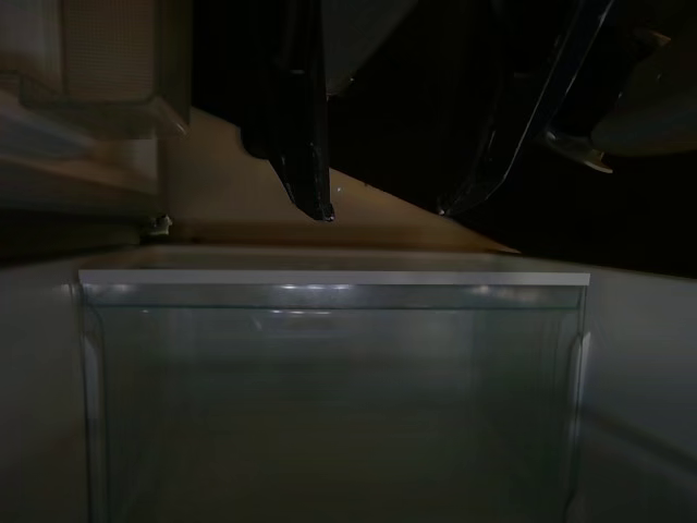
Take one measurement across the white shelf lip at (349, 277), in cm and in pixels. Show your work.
Real size ~ 43.5 cm
Edge pixels: (80, 277), (589, 278)
Size in the image = sqrt((589 - 80)**2 + (278 - 277)**2) = 509 px
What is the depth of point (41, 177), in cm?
27.9
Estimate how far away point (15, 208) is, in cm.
26.4
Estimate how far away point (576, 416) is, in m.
0.40
